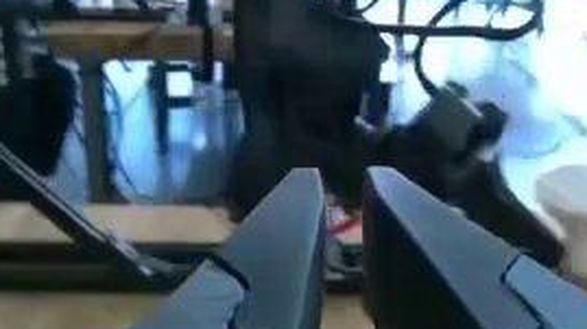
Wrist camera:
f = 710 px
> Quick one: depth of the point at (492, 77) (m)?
It's 3.82 m away.
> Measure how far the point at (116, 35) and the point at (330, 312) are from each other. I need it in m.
Straight line: 1.11 m.
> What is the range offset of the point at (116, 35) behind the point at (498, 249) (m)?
That's about 1.58 m.
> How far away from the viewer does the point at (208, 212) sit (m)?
Maybe 0.91 m.
